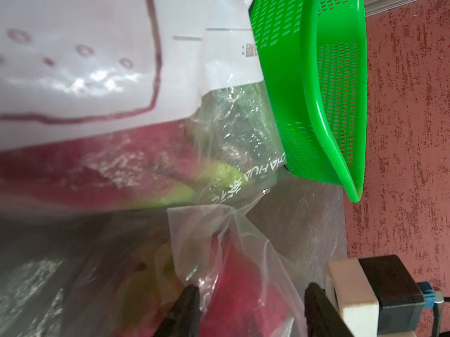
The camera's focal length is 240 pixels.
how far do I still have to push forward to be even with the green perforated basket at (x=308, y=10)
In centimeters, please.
13.2 cm
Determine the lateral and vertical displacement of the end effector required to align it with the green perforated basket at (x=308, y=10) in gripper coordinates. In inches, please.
right: 1.5 in, then up: 3.9 in
